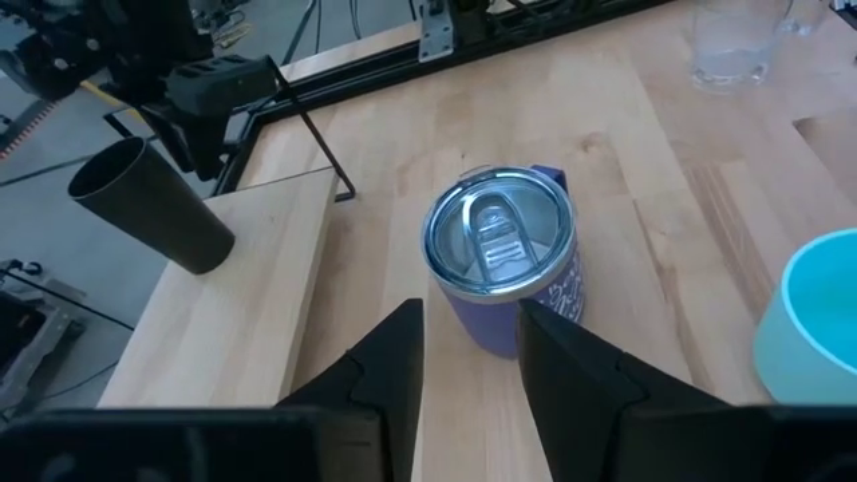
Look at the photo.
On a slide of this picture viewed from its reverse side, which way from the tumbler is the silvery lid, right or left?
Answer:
left
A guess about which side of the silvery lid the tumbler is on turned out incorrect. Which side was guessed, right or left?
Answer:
right
